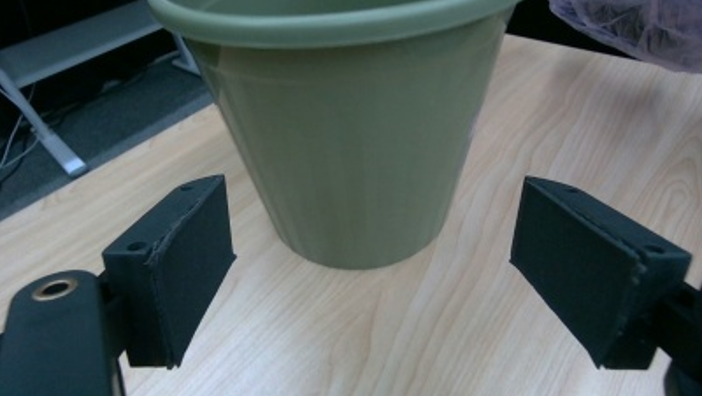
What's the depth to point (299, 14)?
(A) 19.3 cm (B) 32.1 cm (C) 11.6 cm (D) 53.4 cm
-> (B)
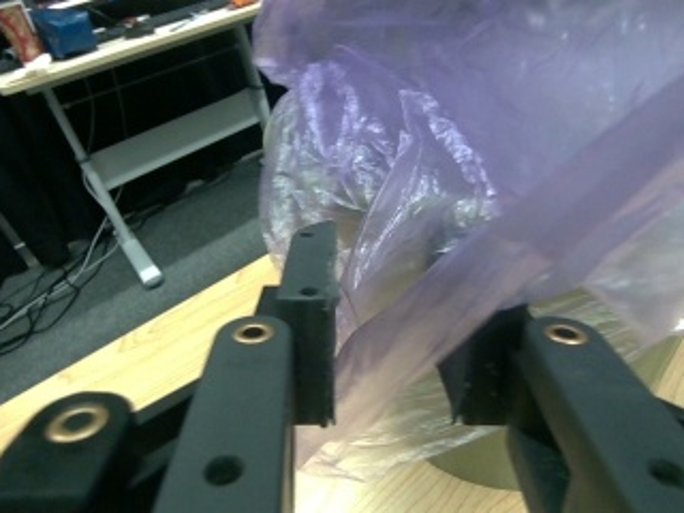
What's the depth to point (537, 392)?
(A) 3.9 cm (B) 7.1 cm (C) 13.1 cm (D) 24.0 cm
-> (B)
